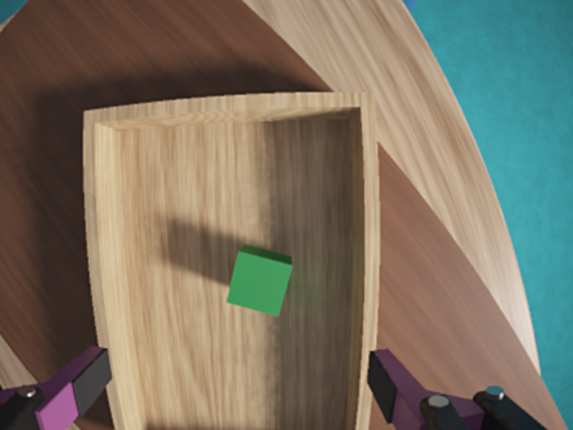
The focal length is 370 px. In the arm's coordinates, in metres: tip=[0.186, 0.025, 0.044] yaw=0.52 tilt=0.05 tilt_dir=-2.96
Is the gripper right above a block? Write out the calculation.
Block: pixel (259, 279)
Where the gripper would land: (254, 302)
Gap right in the picture: about 0.003 m
Gap up in the picture: about 0.011 m
Picture right, in the arm's axes = (cos(yaw), sin(yaw)) = (cos(0.52), sin(0.52)) = (0.868, 0.497)
Picture up, in the arm's axes = (-sin(yaw), cos(yaw)) = (-0.497, 0.868)
Move = gap right * picture right + gap up * picture up = 0.003 * (0.868, 0.497) + 0.011 * (-0.497, 0.868) = (-0.003, 0.011) m
New position = tip + move = (0.186, 0.025) + (-0.003, 0.011) = (0.183, 0.036) m
Length of the move = sqrt((-0.003)^2 + 0.011^2) = 0.011 m
Lined up (within 0.02 m)? 0.011 < 0.02, so yes
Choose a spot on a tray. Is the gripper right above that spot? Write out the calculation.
Tray: pixel (177, 267)
Where the gripper would land: (254, 302)
Gap right in the picture: about -0.045 m
Gap up in the picture: about 0.012 m
Picture right, in the arm's axes = (cos(yaw), sin(yaw)) = (cos(0.52), sin(0.52)) = (0.868, 0.497)
Picture up, in the arm's axes = (-sin(yaw), cos(yaw)) = (-0.497, 0.868)
Move = gap right * picture right + gap up * picture up = -0.045 * (0.868, 0.497) + 0.012 * (-0.497, 0.868) = (-0.045, -0.012) m
New position = tip + move = (0.186, 0.025) + (-0.045, -0.012) = (0.141, 0.013) m
Length of the move = sqrt((-0.045)^2 + (-0.012)^2) = 0.047 m
Lined up (within 0.02 m)? 0.047 >= 0.02, so no
